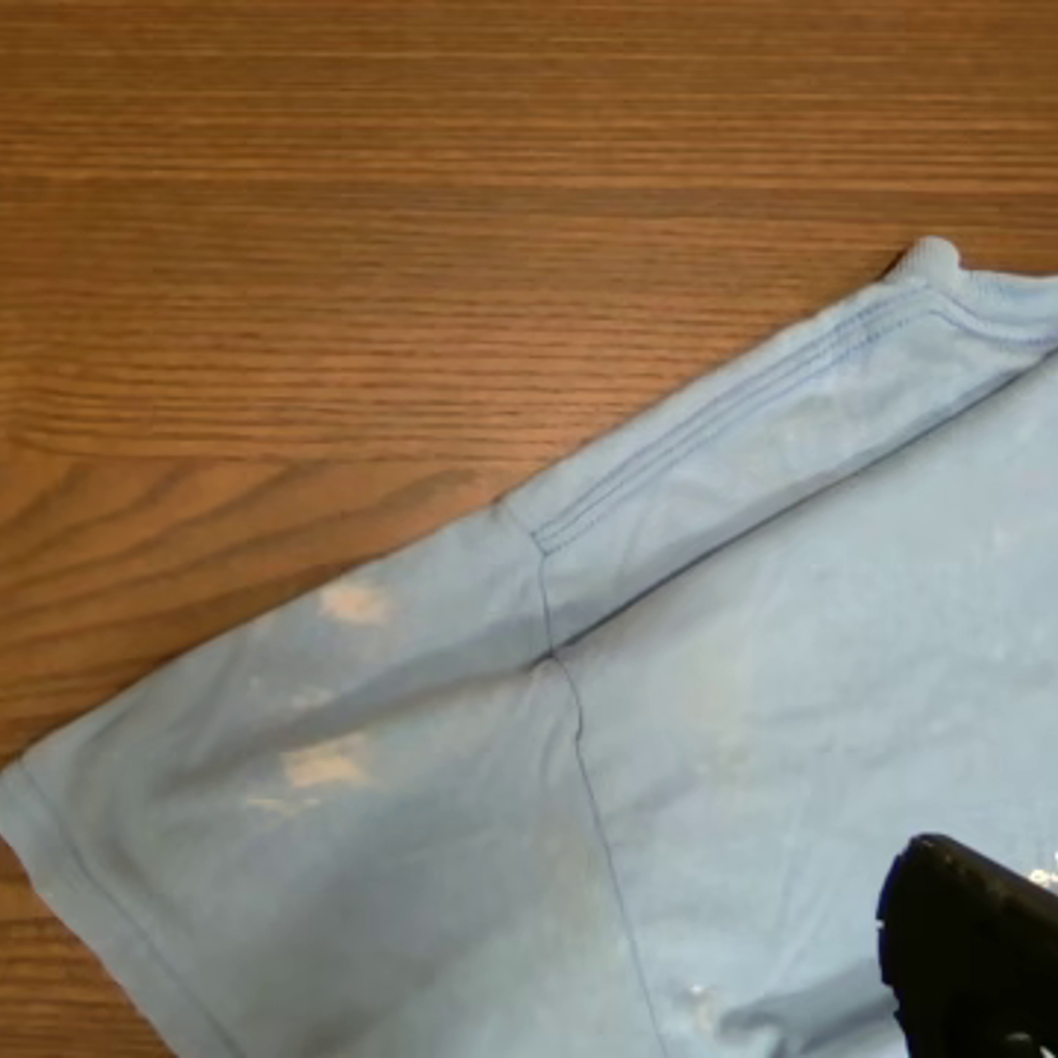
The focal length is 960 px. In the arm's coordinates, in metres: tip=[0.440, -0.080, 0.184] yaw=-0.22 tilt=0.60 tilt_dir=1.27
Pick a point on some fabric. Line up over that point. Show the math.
Fabric: at (936, 589)
Going straight down, the gripper lands at: (401, 733)
Gap right in the image ≈ 0.165 m
Gap up in the image ≈ 0.044 m
Image right, in the arm's axes = (cos(yaw), sin(yaw)) = (cos(-0.22), sin(-0.22)) = (0.976, -0.218)
Image up, in the arm's axes = (-sin(yaw), cos(yaw)) = (0.218, 0.976)
Move = gap right * image right + gap up * image up = 0.165 * (0.976, -0.218) + 0.044 * (0.218, 0.976) = (0.171, 0.007) m
Goal = tip + move = (0.440, -0.080) + (0.171, 0.007) = (0.611, -0.073) m
Length of the move = sqrt(0.171^2 + 0.007^2) = 0.171 m
Lined up to begin with (within 0.02 m)? 0.171 >= 0.02, so no
